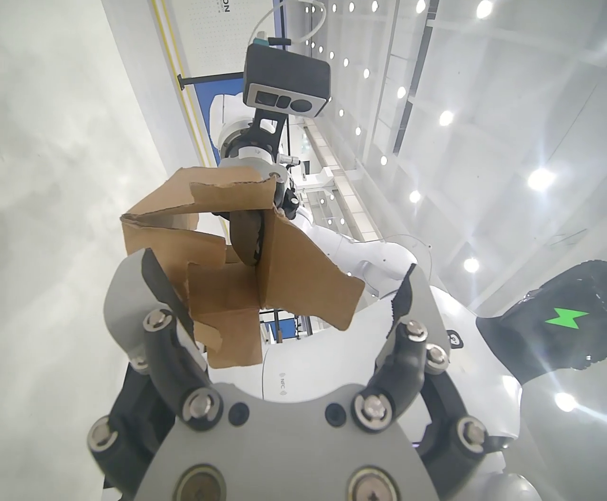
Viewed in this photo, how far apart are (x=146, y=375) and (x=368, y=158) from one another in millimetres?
6650

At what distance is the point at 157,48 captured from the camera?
6.306ft

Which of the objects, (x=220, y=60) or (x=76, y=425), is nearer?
(x=76, y=425)

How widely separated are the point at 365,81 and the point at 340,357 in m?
6.759

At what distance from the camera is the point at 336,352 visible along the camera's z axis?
43.0 cm

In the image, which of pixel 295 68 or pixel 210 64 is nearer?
pixel 295 68

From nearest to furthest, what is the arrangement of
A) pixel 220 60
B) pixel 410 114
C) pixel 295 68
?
pixel 295 68
pixel 220 60
pixel 410 114

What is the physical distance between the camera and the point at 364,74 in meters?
5.209

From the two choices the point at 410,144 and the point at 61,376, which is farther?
the point at 410,144

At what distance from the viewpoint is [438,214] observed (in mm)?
4288

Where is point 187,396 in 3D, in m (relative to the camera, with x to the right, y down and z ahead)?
(-0.028, 0.039, 0.060)

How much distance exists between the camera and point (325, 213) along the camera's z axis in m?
6.758

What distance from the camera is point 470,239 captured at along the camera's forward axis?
3.820m

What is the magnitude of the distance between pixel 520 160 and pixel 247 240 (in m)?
4.447

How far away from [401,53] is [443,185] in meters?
2.729

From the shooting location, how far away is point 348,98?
595.7cm

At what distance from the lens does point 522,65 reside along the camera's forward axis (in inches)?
101.76

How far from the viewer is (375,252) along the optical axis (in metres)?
0.569

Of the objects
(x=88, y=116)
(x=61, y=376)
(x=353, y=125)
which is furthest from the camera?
(x=353, y=125)

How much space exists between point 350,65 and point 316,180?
9.724 ft

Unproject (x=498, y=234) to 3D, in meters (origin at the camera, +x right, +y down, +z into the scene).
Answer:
(3.278, -0.320, 3.402)

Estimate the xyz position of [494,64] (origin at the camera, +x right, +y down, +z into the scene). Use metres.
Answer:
(2.905, -2.708, 2.879)

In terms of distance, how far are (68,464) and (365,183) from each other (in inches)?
256.80
